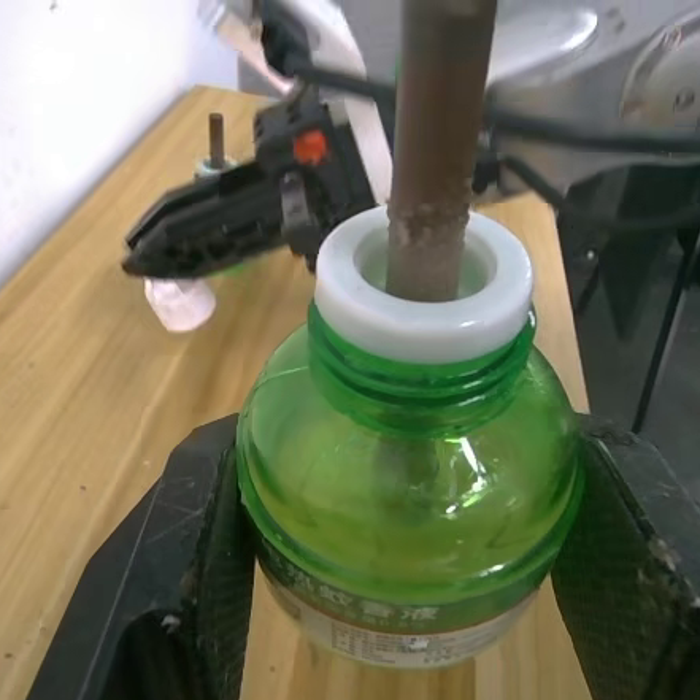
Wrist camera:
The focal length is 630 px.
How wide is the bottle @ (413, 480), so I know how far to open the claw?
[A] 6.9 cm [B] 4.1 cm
[B] 4.1 cm
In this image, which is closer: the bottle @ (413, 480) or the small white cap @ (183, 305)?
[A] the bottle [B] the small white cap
[A] the bottle
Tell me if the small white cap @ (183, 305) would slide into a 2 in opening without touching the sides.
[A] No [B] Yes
[B] Yes
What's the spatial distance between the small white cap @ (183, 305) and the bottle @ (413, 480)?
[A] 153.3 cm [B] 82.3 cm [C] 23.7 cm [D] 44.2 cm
[C] 23.7 cm
